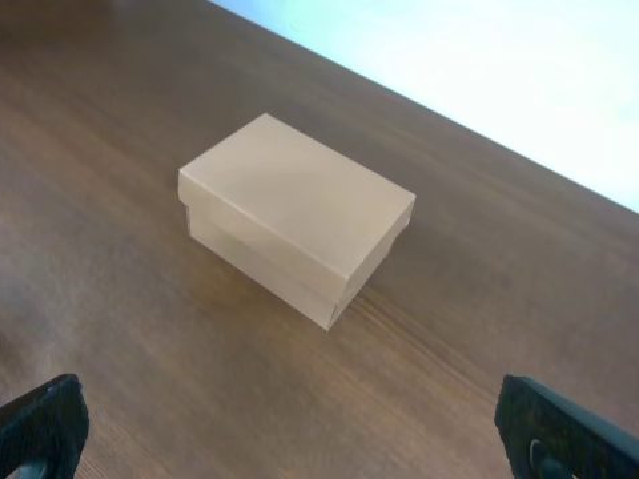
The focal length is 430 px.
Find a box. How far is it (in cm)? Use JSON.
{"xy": [301, 217], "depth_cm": 40.1}
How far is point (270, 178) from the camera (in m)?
0.429
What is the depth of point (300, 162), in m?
0.449
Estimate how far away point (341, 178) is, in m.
0.441
